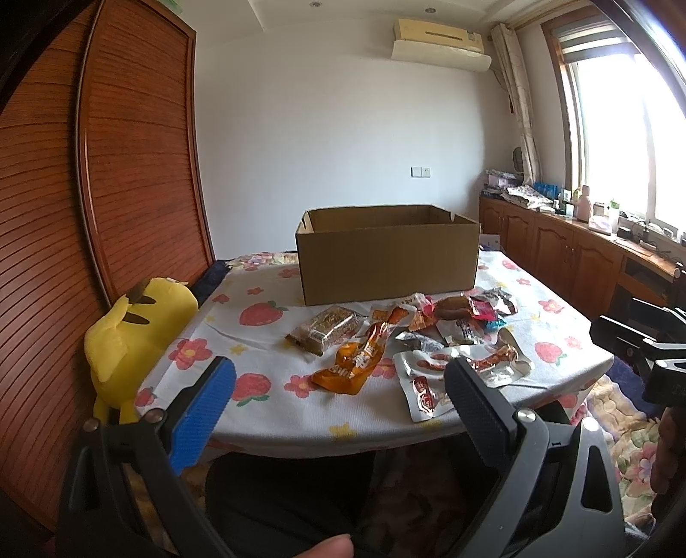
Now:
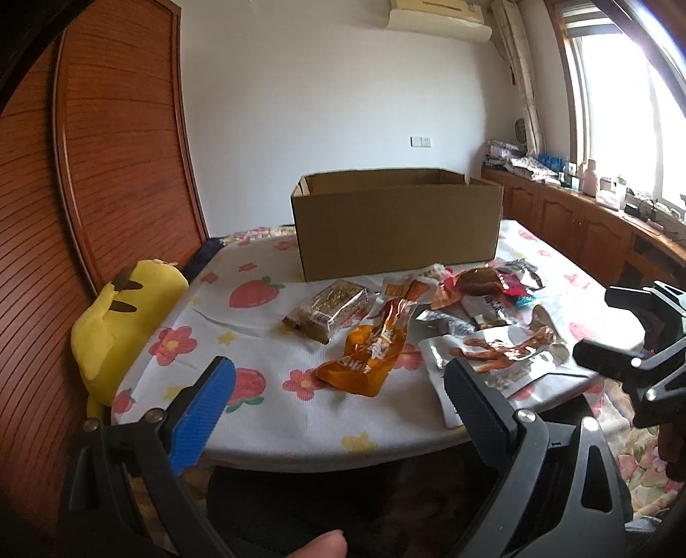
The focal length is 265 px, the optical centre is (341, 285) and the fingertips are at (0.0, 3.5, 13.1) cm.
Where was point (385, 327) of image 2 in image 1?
[368, 343]
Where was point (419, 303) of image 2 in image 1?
[399, 326]
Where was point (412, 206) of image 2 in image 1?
[399, 244]
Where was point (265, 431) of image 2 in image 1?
[268, 420]
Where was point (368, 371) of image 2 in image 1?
[352, 377]
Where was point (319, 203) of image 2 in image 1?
[320, 240]
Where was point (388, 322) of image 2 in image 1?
[371, 340]
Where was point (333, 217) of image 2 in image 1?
[331, 253]
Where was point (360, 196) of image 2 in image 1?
[354, 236]
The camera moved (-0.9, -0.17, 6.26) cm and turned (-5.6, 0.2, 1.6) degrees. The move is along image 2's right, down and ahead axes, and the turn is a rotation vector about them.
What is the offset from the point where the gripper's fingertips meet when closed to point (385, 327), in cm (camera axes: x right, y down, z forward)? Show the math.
Match in image 1: (368, 343)
Lens distortion: small
Corrected for the turn = (368, 343) rotated by (5.6, -0.2, -1.6) degrees = (368, 316)
Disparity in x = 368 - 385 = -17 px
Pixels from centre = 368 - 341 = 27 px
Depth = (focal length · move right - pixels from centre · move ahead) / disparity = (265 · (-0.9) - 27 · 6.26) / (-17) = (-238.5 - 169.02) / (-17) = -407.52 / (-17) = 24.0 cm
Right of the camera = (x - centre x) · depth / focal length = (385 - 341) · 24.0 / 265 = 4.0 cm
Down from the camera = (y - centre y) · depth / focal length = (327 - 285) · 24.0 / 265 = 3.8 cm
Offset = (right, down, depth) - fingertips = (4.0, 3.8, 24.0) - (0.0, 3.5, 13.1) = (4.0, 0.3, 10.9) cm
Between the fingers? no
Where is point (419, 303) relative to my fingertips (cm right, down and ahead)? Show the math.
Match in image 1: (399, 326)
Lens distortion: small
Corrected for the turn = (399, 326) rotated by (5.6, -0.2, -1.6) degrees = (398, 298)
Disparity in x = 398 - 419 = -21 px
Pixels from centre = 398 - 341 = 57 px
Depth = (focal length · move right - pixels from centre · move ahead) / disparity = (265 · (-0.9) - 57 · 6.26) / (-21) = (-238.5 - 356.82) / (-21) = -595.32 / (-21) = 28.3 cm
Right of the camera ≈ 8.6 cm
Down from the camera ≈ 2.0 cm
Offset = (right, down, depth) - fingertips = (8.6, 2.0, 28.3) - (0.0, 3.5, 13.1) = (8.6, -1.5, 15.2) cm
Between the fingers? no
